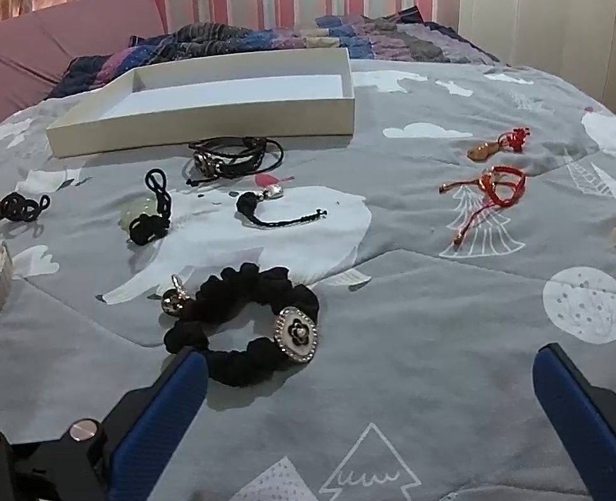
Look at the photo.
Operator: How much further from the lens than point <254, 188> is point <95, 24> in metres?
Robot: 1.60 metres behind.
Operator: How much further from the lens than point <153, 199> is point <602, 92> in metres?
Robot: 1.86 metres behind.
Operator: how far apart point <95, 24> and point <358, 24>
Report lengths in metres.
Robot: They're about 1.68 metres apart.
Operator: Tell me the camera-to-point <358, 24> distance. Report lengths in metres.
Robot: The camera is 2.20 metres from point <358, 24>.
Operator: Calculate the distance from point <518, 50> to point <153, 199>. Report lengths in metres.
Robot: roughly 2.65 metres
